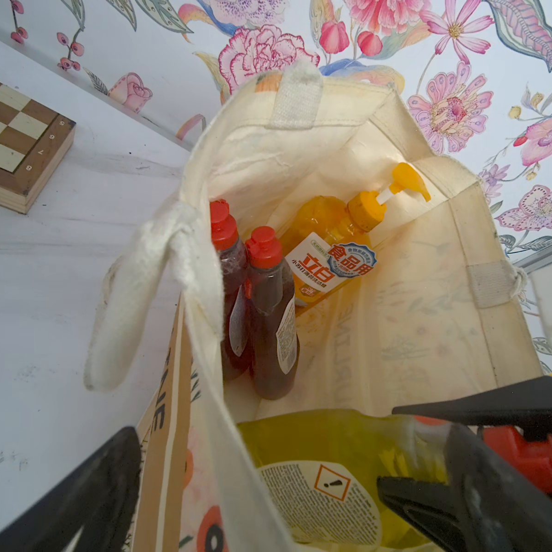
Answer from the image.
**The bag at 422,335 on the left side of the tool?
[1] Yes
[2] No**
2

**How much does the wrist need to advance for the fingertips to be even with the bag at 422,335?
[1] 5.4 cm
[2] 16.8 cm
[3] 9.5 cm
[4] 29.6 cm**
2

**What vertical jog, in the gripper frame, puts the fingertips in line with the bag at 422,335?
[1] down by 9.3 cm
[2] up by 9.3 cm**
1

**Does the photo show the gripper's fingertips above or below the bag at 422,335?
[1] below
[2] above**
1

